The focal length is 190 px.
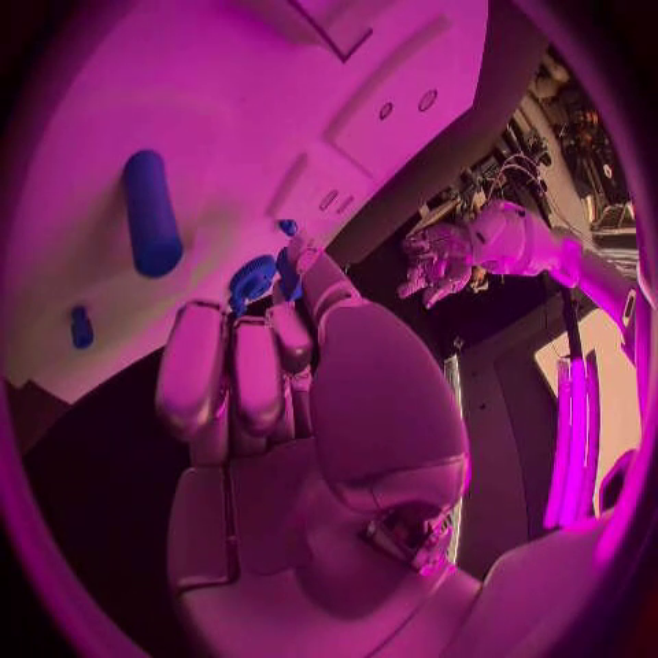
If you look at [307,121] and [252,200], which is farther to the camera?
[252,200]

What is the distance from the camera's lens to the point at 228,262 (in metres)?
0.156

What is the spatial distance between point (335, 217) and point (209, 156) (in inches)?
6.61

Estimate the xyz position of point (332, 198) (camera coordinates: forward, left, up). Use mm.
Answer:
(166, -8, 104)

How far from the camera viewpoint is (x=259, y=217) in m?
0.134

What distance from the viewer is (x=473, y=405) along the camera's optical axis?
5.314 ft

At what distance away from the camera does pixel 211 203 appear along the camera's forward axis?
87mm

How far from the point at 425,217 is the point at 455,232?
4.047ft

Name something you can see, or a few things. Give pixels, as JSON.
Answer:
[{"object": "blue cylinder", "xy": [152, 211]}]

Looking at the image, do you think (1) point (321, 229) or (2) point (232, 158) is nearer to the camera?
(2) point (232, 158)

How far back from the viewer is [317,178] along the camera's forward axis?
129 mm

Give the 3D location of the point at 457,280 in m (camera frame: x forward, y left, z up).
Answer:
(0.248, -0.214, 0.062)

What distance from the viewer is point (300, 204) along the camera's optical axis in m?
0.144

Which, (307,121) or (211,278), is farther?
(211,278)

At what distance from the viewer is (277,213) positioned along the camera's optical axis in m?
0.135

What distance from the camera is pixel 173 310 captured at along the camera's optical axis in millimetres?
144

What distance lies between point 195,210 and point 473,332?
309.0cm

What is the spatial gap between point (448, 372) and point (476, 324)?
734 millimetres
